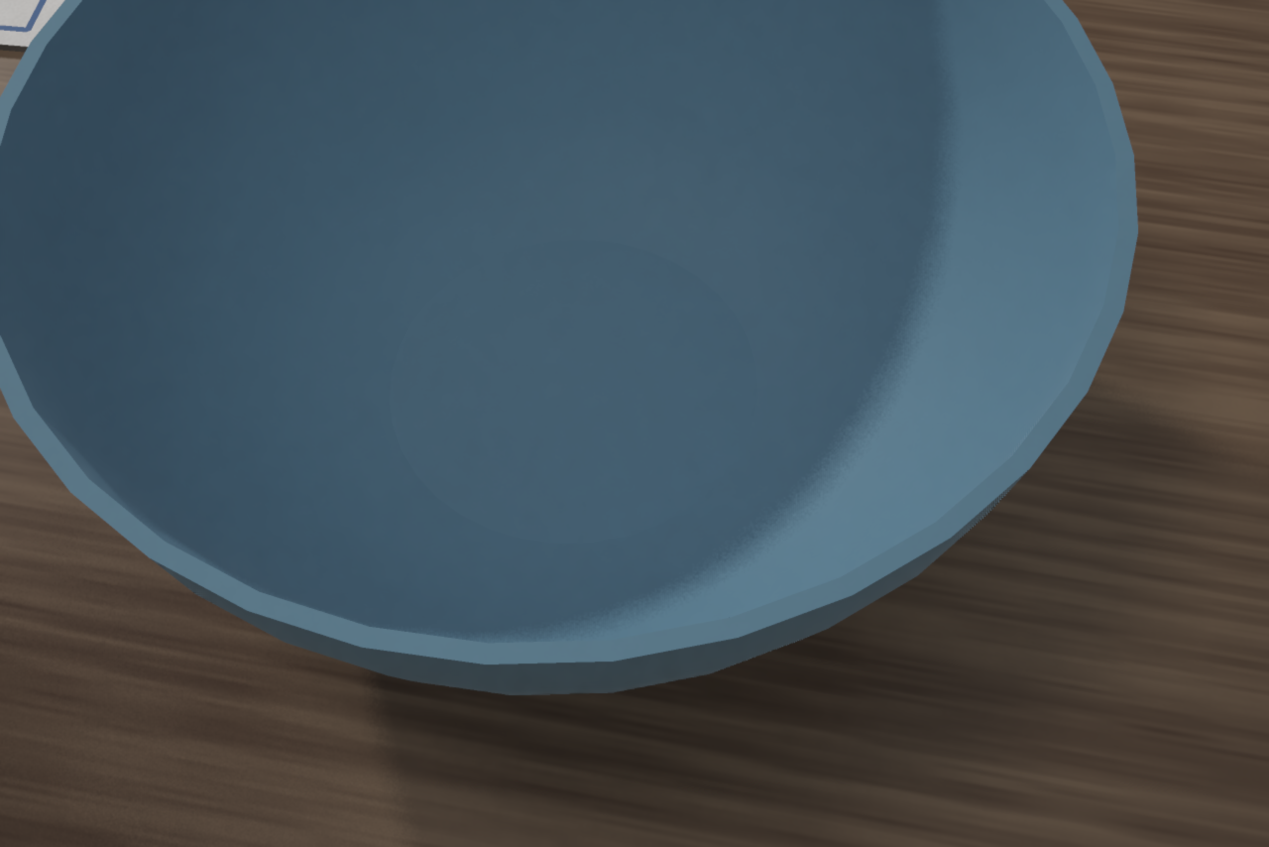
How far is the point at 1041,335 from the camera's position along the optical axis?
239mm

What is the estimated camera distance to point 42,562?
276 millimetres

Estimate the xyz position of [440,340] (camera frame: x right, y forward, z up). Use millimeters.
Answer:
(-41, 299, 18)

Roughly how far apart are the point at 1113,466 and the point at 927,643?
0.187 feet

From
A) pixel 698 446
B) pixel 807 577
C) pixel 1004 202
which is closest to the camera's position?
pixel 807 577

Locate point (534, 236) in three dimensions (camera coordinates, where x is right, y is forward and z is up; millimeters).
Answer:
(-22, 314, 42)

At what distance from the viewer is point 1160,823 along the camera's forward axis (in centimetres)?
24.6

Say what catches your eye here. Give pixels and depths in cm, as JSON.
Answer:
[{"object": "bowl", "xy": [554, 308], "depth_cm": 30.4}]

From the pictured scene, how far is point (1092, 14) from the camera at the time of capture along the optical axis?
359 millimetres

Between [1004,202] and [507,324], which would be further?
[507,324]

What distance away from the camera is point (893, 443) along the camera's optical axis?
0.264 meters

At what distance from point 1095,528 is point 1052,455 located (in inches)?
0.70

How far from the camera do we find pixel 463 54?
1.016 ft

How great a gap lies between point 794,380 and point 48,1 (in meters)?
0.220

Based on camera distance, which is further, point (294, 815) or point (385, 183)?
point (385, 183)

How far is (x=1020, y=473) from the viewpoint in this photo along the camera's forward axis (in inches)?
7.74

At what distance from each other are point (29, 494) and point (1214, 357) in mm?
248

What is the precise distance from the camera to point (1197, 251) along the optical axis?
1.038 ft
